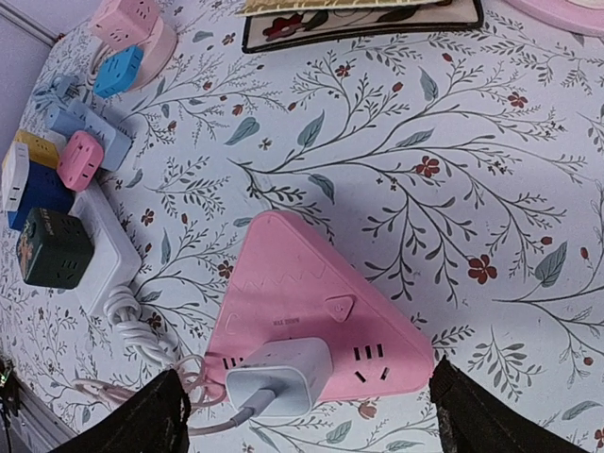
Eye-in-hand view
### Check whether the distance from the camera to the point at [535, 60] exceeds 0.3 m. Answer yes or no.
No

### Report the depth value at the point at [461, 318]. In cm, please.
17.7 cm

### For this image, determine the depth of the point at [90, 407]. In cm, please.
26.7 cm

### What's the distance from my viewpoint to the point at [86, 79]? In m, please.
0.394 m

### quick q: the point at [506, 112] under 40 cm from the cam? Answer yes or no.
Yes

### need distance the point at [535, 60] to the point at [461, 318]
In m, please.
0.206 m

